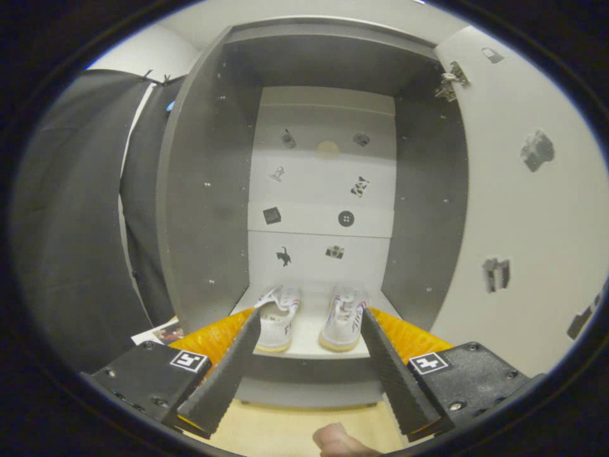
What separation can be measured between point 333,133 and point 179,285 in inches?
18.72

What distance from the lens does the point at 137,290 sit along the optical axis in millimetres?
742

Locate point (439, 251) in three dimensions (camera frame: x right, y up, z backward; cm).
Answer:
(20.0, -3.8, -26.2)

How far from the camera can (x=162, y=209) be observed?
0.587 feet

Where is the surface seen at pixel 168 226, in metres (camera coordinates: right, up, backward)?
(-0.145, 0.004, -0.188)

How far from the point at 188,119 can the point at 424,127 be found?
14.90 inches

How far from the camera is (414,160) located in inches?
13.91

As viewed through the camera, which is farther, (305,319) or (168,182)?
(305,319)

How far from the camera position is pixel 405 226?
0.403 m

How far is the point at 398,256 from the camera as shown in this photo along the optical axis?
1.375 feet

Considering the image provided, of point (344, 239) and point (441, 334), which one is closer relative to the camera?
point (441, 334)

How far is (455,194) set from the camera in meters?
0.224

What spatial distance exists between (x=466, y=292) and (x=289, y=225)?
1.290ft

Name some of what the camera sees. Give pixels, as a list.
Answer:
- black cloth (68, 216)
- light wooden floor (291, 428)

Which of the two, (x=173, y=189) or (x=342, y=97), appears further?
(x=342, y=97)

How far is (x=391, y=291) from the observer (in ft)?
1.407

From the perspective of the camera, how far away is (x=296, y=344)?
0.290 meters

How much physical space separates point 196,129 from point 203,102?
0.158 feet
